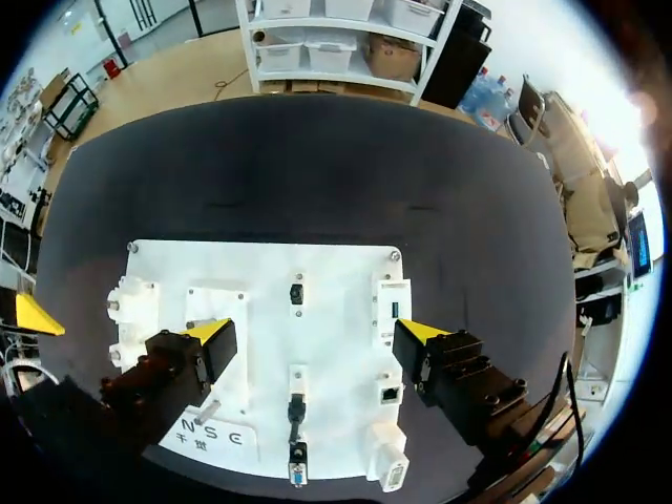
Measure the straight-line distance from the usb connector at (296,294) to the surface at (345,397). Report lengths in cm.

10.5 cm

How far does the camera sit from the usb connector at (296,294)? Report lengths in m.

0.166 m

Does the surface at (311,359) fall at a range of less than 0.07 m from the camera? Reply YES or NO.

NO

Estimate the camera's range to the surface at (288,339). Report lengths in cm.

17.5 cm

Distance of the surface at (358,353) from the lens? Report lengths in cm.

17.4 cm

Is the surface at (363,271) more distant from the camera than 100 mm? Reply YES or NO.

YES

